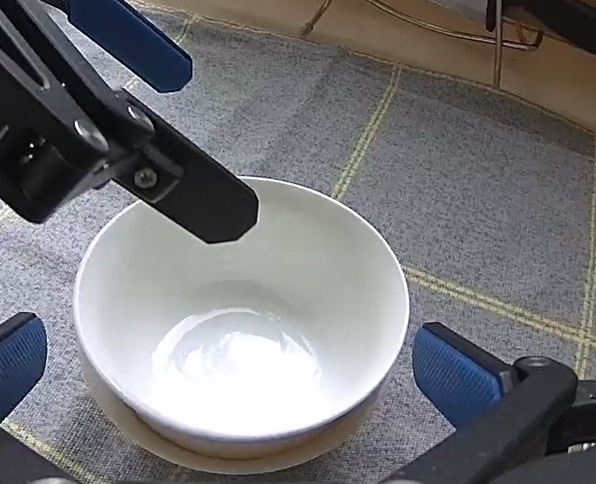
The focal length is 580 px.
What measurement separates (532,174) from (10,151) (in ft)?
1.026

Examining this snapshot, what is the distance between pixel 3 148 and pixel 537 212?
0.970 ft

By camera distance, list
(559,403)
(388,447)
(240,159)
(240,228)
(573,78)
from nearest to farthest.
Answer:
(559,403)
(240,228)
(388,447)
(240,159)
(573,78)

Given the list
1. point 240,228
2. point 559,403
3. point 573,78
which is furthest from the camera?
point 573,78

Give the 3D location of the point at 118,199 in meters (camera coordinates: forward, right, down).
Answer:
(0.301, -0.094, -0.022)

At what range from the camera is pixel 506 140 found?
1.156ft

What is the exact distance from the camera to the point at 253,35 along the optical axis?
40.0 centimetres

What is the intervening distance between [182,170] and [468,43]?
0.350 metres

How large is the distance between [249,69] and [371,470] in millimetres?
263

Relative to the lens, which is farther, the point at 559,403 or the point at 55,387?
the point at 55,387

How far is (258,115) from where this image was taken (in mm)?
350

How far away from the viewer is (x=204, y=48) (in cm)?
38.7

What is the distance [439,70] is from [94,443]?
31.9 cm

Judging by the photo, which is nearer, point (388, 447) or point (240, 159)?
point (388, 447)

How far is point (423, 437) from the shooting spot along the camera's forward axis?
9.26 inches

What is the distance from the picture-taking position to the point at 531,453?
79 mm

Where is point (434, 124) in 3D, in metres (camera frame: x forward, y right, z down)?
(0.357, 0.086, -0.071)

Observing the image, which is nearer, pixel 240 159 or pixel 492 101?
pixel 240 159

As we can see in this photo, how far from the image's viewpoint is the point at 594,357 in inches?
10.37

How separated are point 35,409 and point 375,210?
19.4cm

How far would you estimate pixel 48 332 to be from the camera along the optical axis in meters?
0.250

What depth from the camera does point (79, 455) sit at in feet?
0.710

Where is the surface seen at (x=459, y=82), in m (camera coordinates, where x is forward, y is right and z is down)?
(0.385, 0.113, -0.107)
